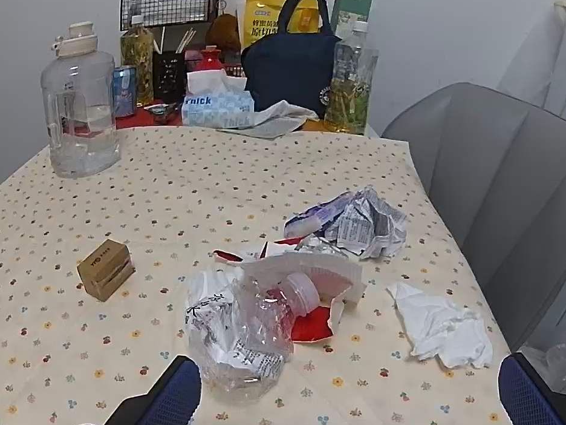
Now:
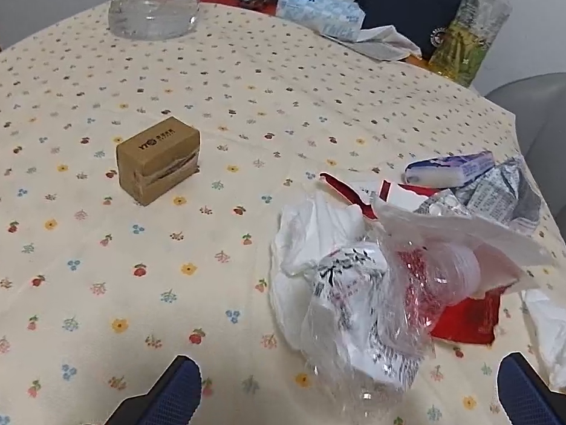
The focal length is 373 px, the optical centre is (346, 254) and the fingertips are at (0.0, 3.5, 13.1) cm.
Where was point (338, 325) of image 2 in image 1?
[207, 340]
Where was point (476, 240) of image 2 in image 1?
[305, 266]
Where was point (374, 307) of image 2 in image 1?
[229, 325]
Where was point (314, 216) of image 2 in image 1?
[205, 282]
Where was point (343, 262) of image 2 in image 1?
[203, 302]
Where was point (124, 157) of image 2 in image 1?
[83, 273]
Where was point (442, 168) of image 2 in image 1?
[304, 220]
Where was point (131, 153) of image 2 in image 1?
[86, 269]
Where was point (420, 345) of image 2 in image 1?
[278, 346]
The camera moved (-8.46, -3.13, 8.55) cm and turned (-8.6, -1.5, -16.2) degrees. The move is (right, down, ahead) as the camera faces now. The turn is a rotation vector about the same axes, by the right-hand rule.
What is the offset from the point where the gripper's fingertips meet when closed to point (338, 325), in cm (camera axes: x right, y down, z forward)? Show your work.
In image 1: (207, 340)
Lens distortion: too large to triangulate
Depth by eye ≈ 13.6 cm
Right of the camera = (x − centre x) × depth ÷ focal length = (338 − 346) × 13.6 ÷ 373 = -0.3 cm
Down from the camera = (y − centre y) × depth ÷ focal length = (325 − 254) × 13.6 ÷ 373 = 2.6 cm
From the fingertips = (right, down, depth) − fingertips = (-0.3, 2.6, 13.6) − (0.0, 3.5, 13.1) = (-0.3, -0.9, 0.5) cm
Between the fingers? maybe
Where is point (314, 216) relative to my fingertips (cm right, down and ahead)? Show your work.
In image 1: (205, 282)
Lens distortion: too large to triangulate
Depth by eye ≈ 20.8 cm
Right of the camera = (x − centre x) × depth ÷ focal length = (314 − 346) × 20.8 ÷ 373 = -1.8 cm
Down from the camera = (y − centre y) × depth ÷ focal length = (216 − 254) × 20.8 ÷ 373 = -2.1 cm
From the fingertips = (right, down, depth) − fingertips = (-1.8, -2.1, 20.8) − (0.0, 3.5, 13.1) = (-1.8, -5.6, 7.7) cm
Between the fingers? no
